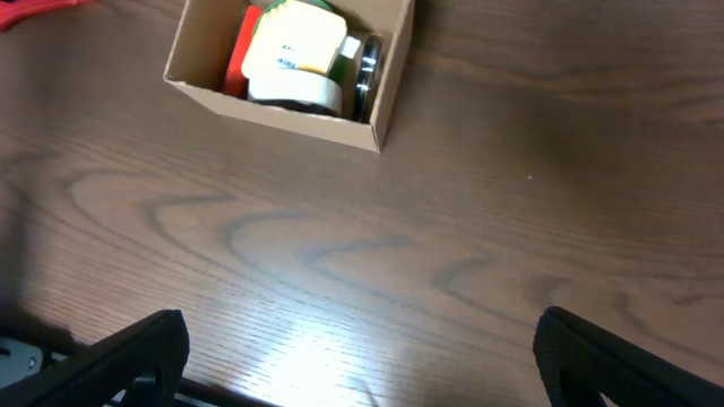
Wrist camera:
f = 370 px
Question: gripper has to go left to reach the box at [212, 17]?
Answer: Yep

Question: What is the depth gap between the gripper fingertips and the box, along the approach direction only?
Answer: About 31.8 cm

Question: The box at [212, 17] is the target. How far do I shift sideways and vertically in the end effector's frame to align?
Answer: 14.2 cm left and 8.7 cm up

